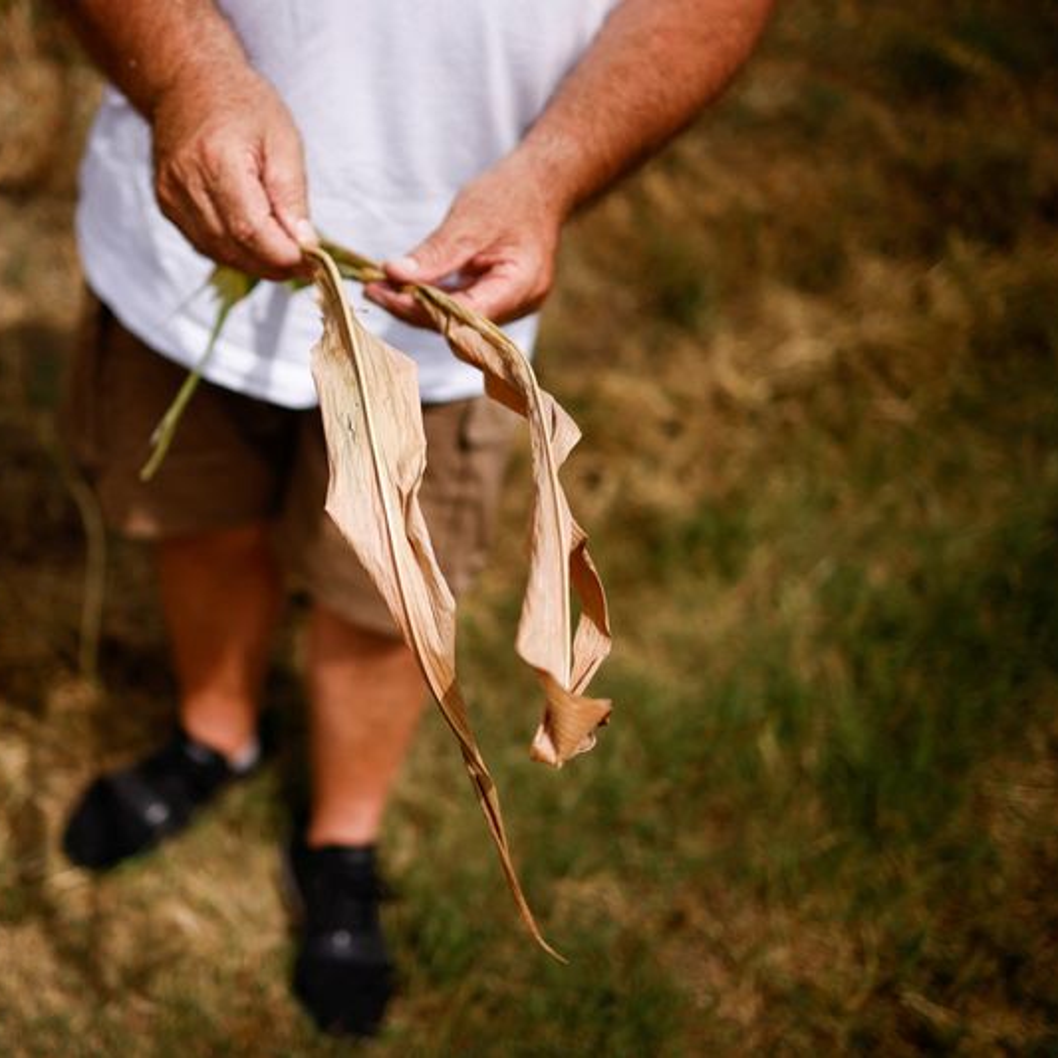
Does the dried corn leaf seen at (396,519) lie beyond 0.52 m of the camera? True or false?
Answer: True
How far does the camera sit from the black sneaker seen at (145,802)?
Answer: Approximately 1.95 m.
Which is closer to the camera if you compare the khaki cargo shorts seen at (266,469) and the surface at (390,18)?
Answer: The surface at (390,18) is closest.
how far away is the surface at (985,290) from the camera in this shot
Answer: That's 2.63 m.
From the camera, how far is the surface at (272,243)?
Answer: The camera is 1.30 m from the surface at (272,243).
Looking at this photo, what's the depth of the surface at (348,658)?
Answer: Roughly 1.76 m.
